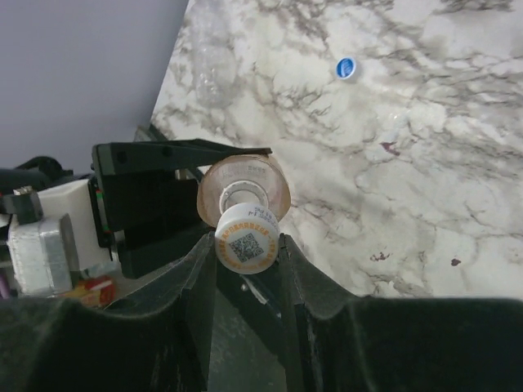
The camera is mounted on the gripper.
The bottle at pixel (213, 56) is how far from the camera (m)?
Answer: 0.60 m
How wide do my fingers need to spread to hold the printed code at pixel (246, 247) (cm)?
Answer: 1 cm
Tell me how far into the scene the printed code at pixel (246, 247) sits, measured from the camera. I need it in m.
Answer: 0.14 m
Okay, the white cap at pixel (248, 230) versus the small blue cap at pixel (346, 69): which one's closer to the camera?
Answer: the white cap
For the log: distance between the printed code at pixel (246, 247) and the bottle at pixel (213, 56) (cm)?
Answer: 55 cm
